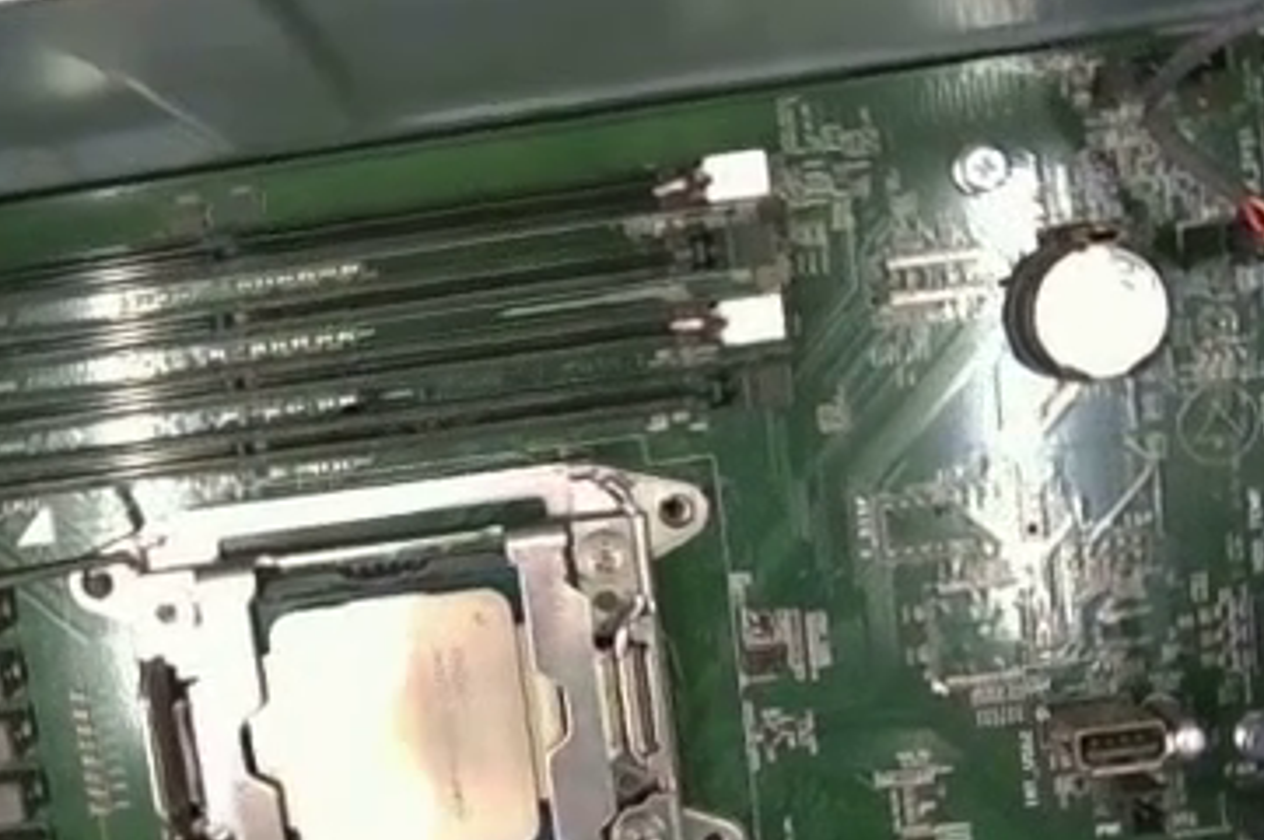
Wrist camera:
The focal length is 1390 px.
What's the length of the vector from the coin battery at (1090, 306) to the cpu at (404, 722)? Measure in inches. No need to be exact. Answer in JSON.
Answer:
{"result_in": 5}
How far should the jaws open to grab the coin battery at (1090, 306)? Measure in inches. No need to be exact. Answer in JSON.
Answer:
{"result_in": 1}
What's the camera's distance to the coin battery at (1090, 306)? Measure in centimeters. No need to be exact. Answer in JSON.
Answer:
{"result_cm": 21}
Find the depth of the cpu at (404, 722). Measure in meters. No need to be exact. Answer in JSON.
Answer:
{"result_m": 0.22}
